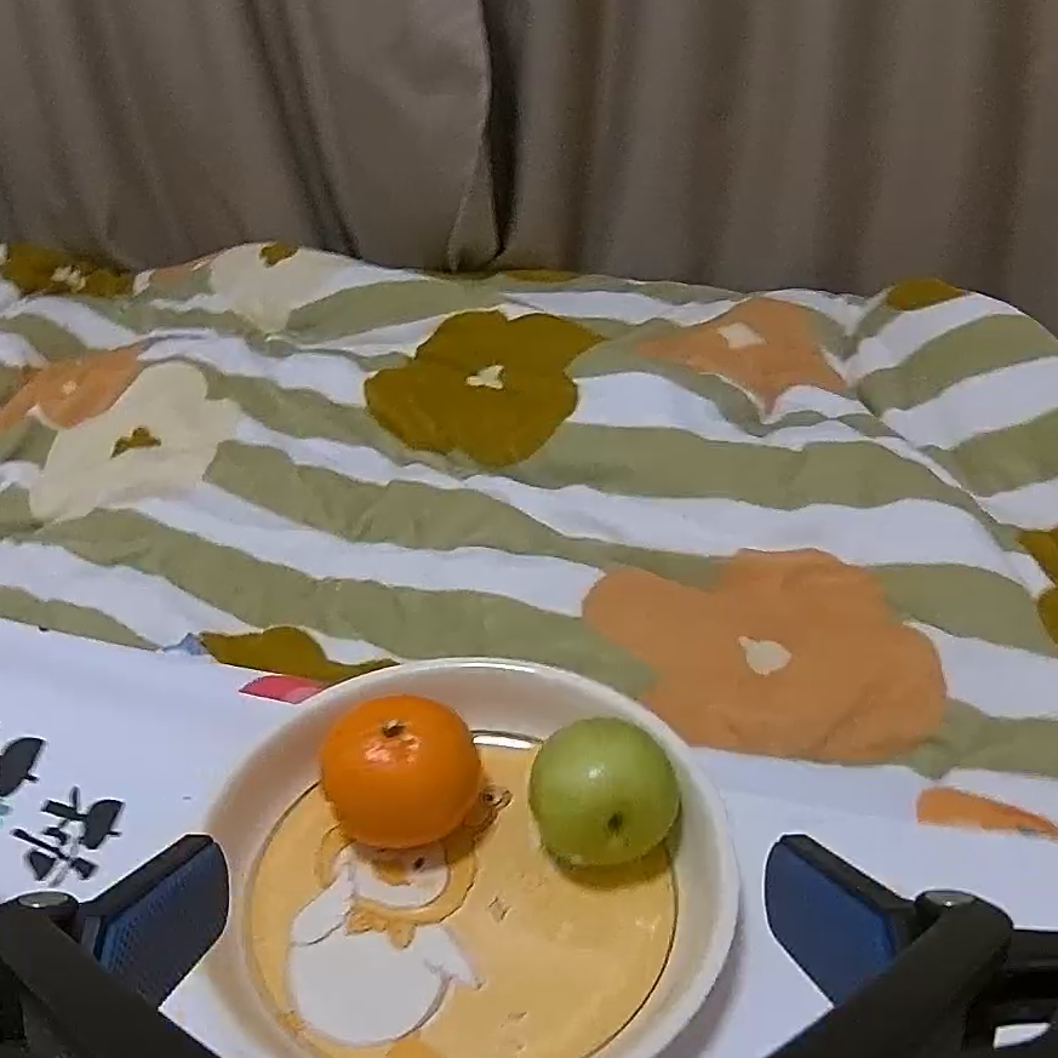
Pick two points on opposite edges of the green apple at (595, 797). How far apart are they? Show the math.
Physical span ≈ 5.5 cm
Opposite edges: (529, 810), (680, 782)
Span in pixels = √((680 - 529)² + (810 - 782)²) = 154 px
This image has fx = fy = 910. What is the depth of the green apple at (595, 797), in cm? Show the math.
Distance from the camera = focal length · physical span / span in pixels = 910 · 5.5 / 154 = 32.5 cm
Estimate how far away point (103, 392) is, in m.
1.03
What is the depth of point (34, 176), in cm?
136.7
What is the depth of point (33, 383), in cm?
108.7
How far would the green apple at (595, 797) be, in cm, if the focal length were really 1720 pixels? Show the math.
Distance from the camera = focal length · physical span / span in pixels = 1720 · 5.5 / 154 = 61.4 cm
